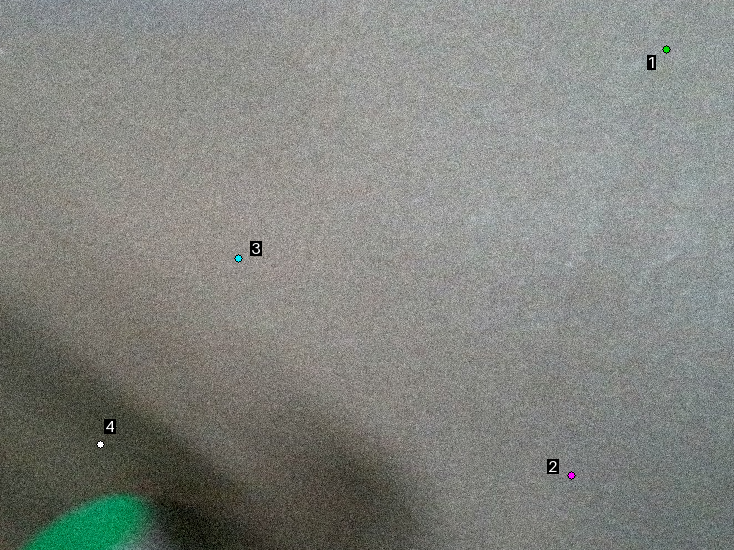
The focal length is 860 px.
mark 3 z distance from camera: 5.0 inches.
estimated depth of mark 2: 5.5 inches.
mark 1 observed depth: 5.0 inches.
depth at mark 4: 5.2 inches.
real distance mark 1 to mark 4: 3.9 inches.
